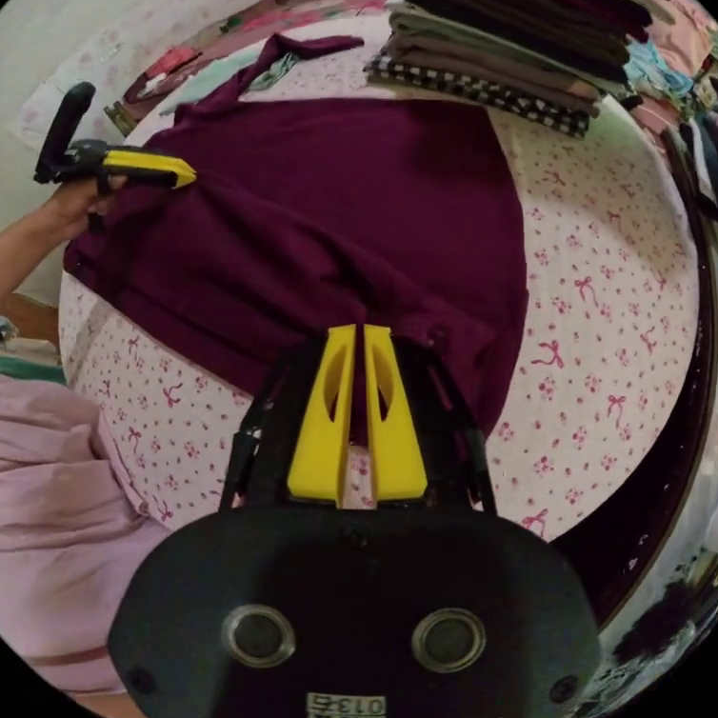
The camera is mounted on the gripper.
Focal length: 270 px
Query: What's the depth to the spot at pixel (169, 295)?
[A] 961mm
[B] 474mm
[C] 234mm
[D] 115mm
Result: C
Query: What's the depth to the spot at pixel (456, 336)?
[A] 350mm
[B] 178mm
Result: B
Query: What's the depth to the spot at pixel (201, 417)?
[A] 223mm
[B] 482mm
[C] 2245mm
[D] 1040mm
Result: A
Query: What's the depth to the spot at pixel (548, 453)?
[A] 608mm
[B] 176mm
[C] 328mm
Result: B
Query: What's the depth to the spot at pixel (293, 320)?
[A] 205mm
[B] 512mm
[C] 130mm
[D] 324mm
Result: A
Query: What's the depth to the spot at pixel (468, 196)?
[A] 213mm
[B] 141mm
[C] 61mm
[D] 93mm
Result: A
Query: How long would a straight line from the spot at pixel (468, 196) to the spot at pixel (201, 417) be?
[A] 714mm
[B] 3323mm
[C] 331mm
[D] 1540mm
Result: C
